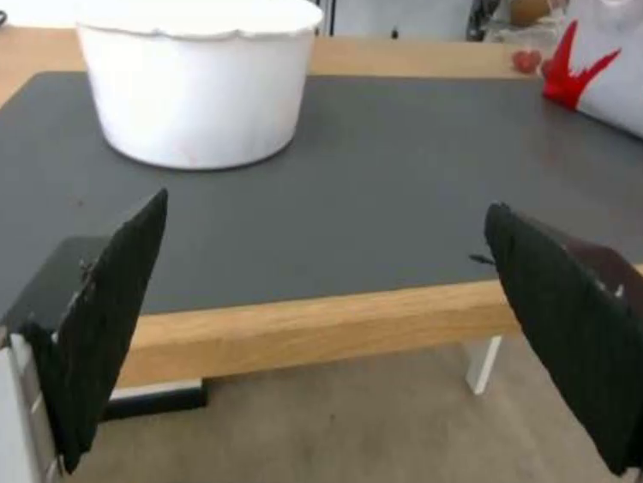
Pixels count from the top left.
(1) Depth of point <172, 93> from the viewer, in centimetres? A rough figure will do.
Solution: Depth: 30 cm.
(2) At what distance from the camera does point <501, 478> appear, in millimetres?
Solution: It's about 1072 mm away.
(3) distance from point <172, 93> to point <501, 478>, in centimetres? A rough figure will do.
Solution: approx 108 cm
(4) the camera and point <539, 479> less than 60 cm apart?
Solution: No
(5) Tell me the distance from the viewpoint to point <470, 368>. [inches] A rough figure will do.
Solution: Point <470, 368> sits about 51 in away.
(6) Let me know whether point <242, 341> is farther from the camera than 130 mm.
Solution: Yes
